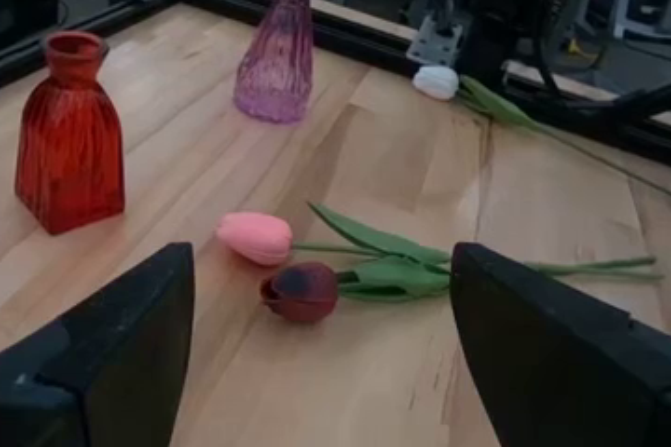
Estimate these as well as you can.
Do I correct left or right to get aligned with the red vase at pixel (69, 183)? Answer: left
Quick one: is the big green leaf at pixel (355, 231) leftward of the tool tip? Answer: No
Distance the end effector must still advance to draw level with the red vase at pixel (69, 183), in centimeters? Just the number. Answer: 22.4
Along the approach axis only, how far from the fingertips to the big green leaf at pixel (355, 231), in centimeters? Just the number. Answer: 27.9
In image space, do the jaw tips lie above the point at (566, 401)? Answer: Yes
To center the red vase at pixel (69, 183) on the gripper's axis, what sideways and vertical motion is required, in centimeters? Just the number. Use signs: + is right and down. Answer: [-12.8, 7.0]
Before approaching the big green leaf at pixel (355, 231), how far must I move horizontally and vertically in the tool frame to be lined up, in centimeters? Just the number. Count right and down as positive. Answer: [4.4, 12.7]
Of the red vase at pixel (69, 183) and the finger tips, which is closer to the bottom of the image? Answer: The finger tips
